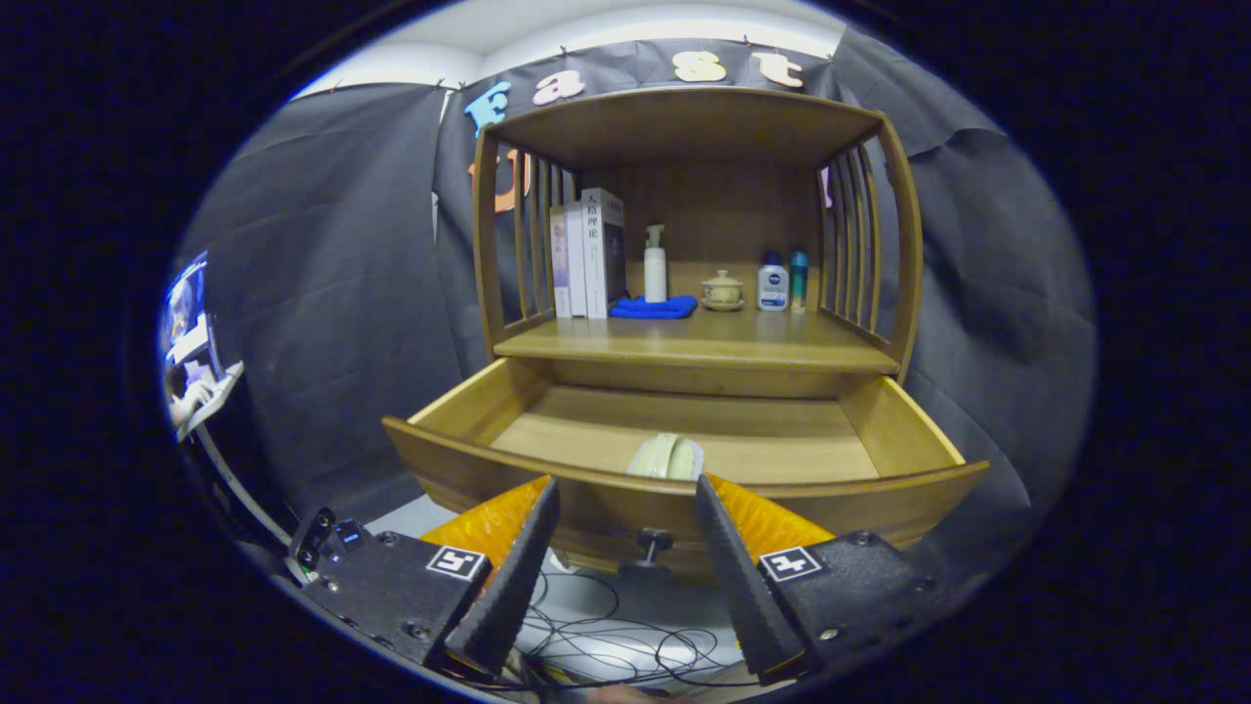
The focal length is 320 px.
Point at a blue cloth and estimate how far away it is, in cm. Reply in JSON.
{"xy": [631, 306], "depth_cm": 55.6}
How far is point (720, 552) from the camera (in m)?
0.089
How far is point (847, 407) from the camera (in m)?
0.380
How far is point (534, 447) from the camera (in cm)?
36.2
